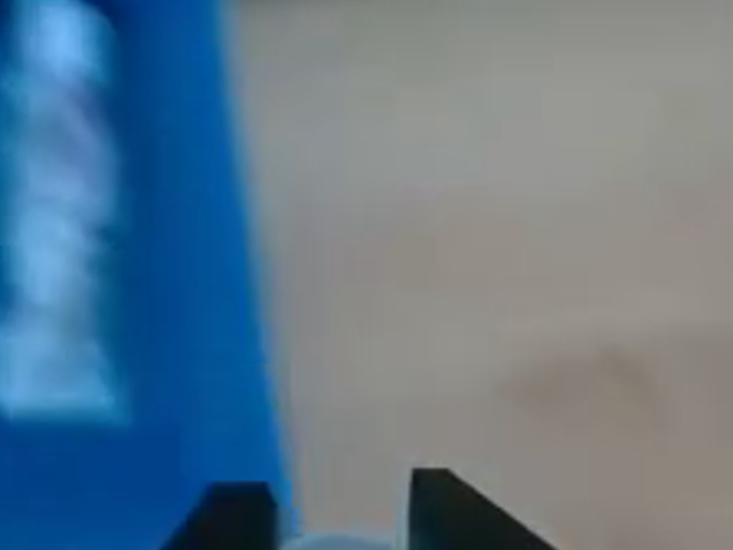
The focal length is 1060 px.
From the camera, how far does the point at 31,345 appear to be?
0.806 ft

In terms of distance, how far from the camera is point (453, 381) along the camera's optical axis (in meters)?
0.29

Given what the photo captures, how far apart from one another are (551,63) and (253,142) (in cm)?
8.9

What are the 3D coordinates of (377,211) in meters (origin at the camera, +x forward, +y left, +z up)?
(0.286, -0.002, 0.017)

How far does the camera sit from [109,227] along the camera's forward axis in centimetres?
26.0

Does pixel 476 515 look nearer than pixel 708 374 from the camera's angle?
Yes

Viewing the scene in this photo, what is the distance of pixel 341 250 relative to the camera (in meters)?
0.28

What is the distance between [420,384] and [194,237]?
84 mm

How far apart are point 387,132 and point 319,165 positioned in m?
0.02

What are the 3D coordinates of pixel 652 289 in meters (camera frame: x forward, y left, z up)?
(0.307, -0.079, -0.004)

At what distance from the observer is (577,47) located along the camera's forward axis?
1.013 ft

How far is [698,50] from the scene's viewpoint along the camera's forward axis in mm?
320

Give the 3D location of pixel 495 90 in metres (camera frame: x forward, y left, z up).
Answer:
(0.300, -0.034, 0.051)

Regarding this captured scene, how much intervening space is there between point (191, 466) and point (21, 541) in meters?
0.04

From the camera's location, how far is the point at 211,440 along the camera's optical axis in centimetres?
22.9

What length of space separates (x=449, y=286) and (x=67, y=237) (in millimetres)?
103

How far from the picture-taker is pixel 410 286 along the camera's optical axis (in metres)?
0.29

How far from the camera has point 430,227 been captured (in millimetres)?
290

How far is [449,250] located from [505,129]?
3.8 centimetres
